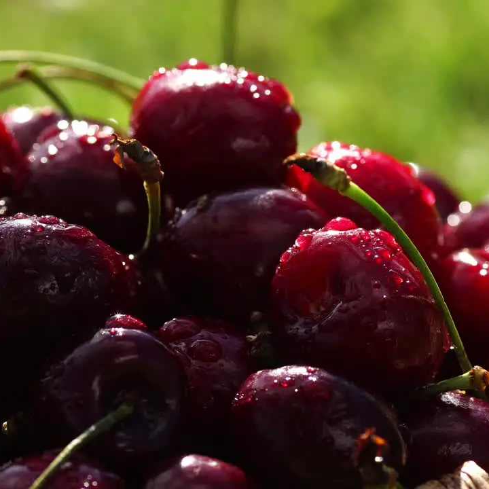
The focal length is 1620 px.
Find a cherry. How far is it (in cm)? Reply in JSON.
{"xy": [356, 310], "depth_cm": 19.4}
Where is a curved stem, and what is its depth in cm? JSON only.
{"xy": [47, 59], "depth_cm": 26.4}
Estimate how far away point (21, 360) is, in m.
0.195
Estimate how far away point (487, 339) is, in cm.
22.3
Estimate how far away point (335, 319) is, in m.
0.194
